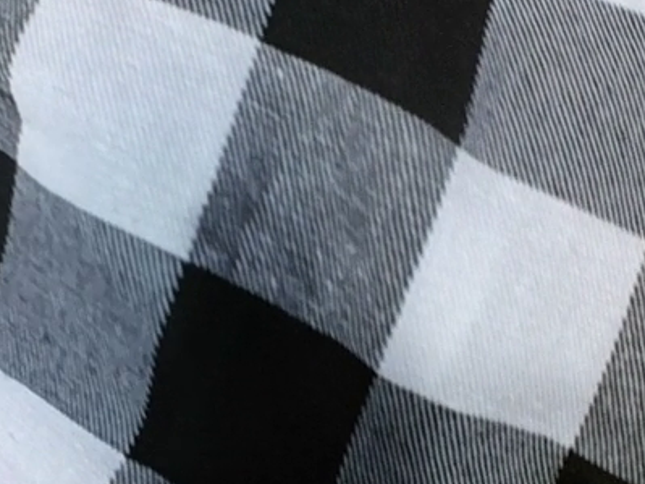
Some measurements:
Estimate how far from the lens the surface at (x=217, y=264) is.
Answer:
~9.0 cm.
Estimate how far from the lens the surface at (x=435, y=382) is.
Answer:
~8.7 cm.
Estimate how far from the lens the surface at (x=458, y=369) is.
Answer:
~8.7 cm.
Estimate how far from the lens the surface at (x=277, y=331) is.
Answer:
~9.0 cm.
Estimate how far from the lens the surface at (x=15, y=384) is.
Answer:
~9.1 cm.
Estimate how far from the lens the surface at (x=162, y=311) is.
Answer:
~9.1 cm.
